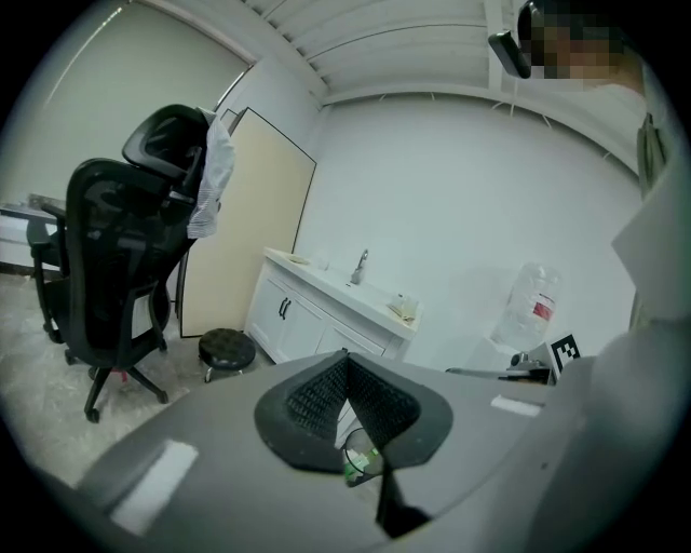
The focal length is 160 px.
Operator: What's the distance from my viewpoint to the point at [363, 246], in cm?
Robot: Looks like 119.3 centimeters.
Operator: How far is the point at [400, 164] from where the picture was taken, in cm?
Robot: Roughly 109.9 centimeters from the viewpoint.
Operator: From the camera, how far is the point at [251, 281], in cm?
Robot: 124.4 centimeters from the camera.
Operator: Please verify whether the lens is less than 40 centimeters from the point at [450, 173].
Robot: no
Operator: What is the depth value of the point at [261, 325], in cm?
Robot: Its depth is about 100.1 centimeters.
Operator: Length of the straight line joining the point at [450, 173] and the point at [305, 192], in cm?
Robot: roughly 129.3 centimeters
